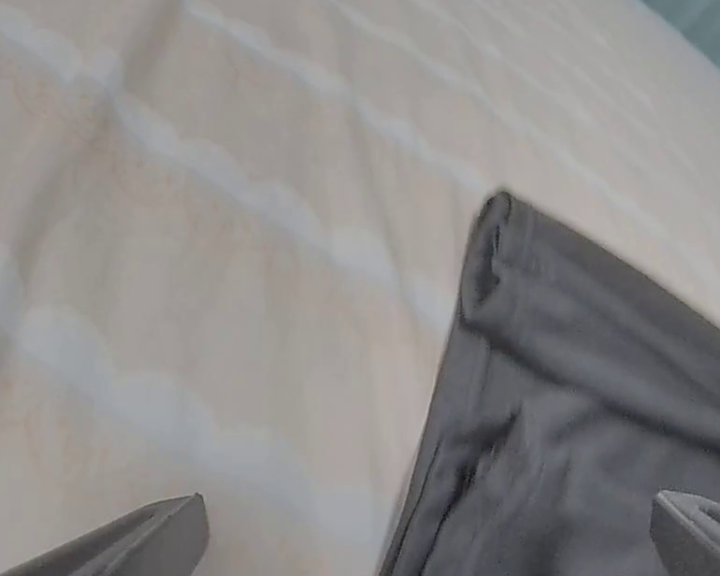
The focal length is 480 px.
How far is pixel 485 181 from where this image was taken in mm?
219

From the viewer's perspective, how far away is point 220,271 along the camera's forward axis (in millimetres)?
142

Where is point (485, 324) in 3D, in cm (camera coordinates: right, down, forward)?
(4.1, 1.3, 15.7)

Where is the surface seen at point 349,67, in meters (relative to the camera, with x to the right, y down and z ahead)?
(-0.007, -0.106, 0.222)

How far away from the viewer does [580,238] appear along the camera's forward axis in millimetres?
197

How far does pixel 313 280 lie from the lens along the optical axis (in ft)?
0.505

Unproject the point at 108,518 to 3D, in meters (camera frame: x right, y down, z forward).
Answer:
(-0.057, 0.051, 0.098)

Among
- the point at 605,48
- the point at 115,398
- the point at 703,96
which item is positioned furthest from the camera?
the point at 703,96

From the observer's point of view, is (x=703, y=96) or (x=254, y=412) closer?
(x=254, y=412)

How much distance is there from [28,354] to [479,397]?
0.124 m

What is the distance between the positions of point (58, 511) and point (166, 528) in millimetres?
32

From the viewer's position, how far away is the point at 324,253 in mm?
161

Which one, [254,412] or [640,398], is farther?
[640,398]

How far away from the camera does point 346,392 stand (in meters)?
0.138

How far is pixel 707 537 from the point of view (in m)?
0.066

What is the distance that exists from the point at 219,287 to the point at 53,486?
0.068 metres

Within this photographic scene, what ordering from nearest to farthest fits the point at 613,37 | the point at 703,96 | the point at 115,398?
the point at 115,398, the point at 613,37, the point at 703,96

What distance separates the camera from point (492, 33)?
0.322 m

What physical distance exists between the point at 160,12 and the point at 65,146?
8.4 centimetres

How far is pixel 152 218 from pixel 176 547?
9.2 cm

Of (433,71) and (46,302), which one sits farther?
(433,71)

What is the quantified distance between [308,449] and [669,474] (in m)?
0.142

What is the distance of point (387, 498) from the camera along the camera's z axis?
0.126 metres
